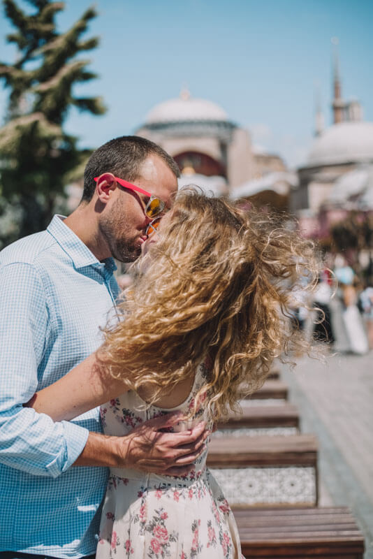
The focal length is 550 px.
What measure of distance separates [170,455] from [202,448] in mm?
156

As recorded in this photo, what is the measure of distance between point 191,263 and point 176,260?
5 cm

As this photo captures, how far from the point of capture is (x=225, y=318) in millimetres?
1659

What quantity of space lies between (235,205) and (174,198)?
230 mm

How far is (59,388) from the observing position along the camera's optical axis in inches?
62.0

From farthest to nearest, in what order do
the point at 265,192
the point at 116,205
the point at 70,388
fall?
the point at 265,192 > the point at 116,205 > the point at 70,388

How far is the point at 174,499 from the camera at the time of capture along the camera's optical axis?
1.67 m

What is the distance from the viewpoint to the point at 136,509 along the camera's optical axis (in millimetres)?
1674

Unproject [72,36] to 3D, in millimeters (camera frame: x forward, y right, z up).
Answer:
(11742, -2439, 5184)

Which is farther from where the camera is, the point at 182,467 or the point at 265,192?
the point at 265,192

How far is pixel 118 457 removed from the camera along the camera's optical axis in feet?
5.40

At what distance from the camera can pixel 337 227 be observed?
2853 cm

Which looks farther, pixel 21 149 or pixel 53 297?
pixel 21 149

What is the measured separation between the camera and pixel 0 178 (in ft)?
38.5

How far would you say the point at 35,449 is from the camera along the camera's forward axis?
1.49 metres

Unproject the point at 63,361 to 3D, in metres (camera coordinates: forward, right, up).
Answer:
(1.70, -0.38, -0.25)

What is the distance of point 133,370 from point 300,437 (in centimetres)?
290

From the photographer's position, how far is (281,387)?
241 inches

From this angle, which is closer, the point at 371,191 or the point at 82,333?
the point at 82,333

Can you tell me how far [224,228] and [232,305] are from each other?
0.23 m

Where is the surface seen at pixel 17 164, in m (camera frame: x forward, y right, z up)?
(11.88, -3.66, 2.48)

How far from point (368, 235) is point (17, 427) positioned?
86.8 ft

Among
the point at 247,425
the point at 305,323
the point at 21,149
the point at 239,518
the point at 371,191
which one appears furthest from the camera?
the point at 371,191
